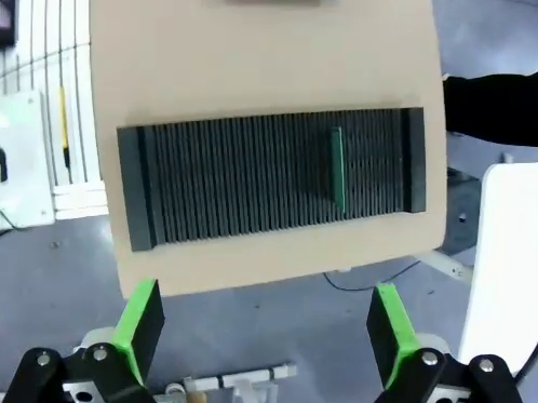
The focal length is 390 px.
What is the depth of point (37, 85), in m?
0.616
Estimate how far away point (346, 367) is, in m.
1.746
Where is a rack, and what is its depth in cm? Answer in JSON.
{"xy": [238, 185], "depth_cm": 56.7}
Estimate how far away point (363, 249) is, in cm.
65.1
